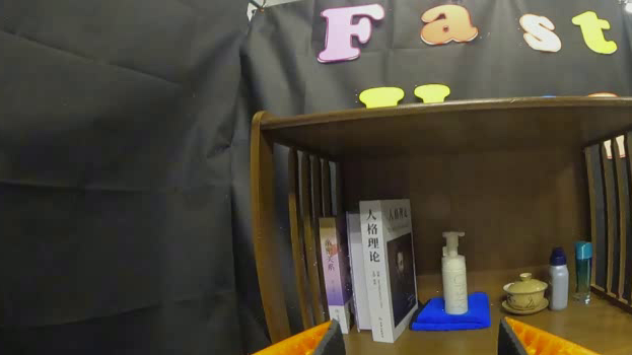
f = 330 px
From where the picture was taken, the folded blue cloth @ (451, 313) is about 20.3 inches away.
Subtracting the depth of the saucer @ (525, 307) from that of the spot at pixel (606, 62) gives 14.7 inches.
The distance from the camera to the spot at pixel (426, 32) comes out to 42.0 inches.
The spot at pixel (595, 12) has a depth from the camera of 34.1 inches.
